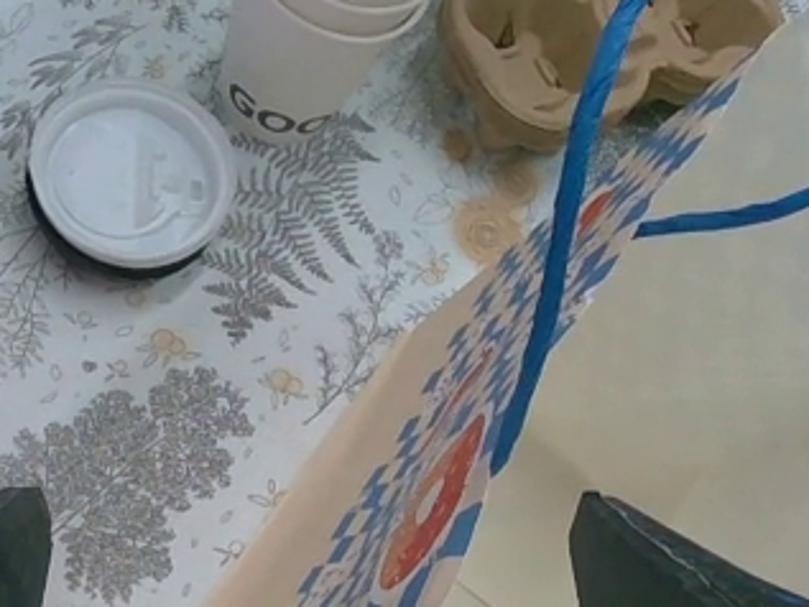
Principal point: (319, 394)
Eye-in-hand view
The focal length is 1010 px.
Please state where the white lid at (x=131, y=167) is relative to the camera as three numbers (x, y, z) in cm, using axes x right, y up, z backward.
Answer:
-8.8, 10.6, -46.7
